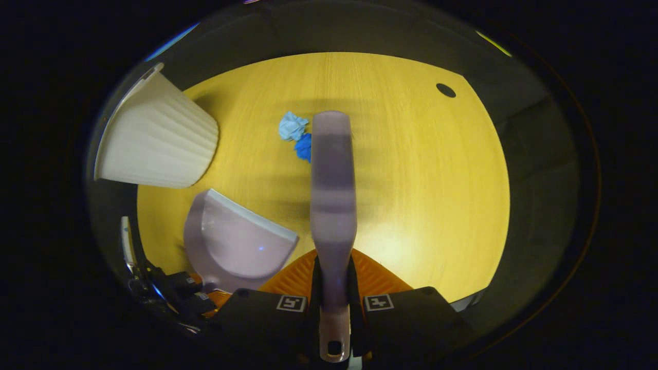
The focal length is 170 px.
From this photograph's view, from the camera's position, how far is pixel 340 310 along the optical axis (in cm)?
9.3

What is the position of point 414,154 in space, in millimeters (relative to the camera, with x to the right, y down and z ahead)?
(141, -65, 243)

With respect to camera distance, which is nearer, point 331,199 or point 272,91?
point 331,199

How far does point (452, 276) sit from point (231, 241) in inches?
17.43

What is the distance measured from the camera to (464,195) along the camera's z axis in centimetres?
23.0

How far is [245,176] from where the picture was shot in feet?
0.86

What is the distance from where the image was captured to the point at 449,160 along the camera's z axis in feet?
0.78

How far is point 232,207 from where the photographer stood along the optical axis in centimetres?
25.9

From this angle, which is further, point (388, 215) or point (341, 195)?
point (388, 215)

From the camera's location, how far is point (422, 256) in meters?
0.23

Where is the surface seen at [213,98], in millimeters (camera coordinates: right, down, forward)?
(-313, -275, 288)

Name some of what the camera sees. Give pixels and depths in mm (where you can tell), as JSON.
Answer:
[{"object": "blue trash", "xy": [297, 134], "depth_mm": 247}, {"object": "white bin", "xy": [154, 144]}, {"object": "broom", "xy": [333, 195], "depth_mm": 93}]

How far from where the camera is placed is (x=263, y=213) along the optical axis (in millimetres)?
255

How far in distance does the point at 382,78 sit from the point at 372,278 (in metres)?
0.39

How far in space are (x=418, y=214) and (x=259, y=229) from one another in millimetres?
265

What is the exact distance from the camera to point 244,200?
259 mm

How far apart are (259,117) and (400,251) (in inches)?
14.68
